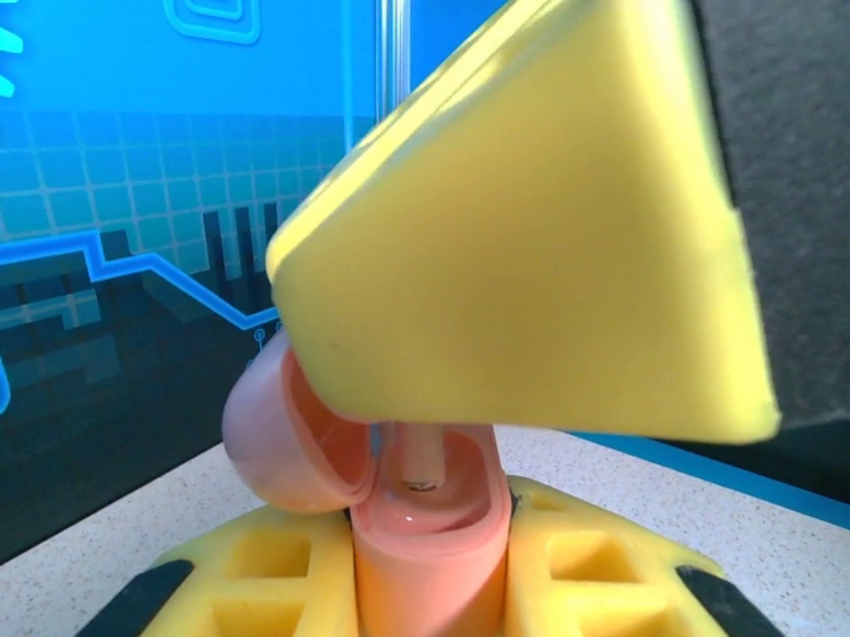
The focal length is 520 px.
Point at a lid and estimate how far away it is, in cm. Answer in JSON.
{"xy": [302, 457], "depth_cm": 5.9}
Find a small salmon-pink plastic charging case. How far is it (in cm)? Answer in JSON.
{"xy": [429, 550], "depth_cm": 6.1}
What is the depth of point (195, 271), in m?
0.596
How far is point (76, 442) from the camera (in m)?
0.523
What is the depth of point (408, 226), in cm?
3.9
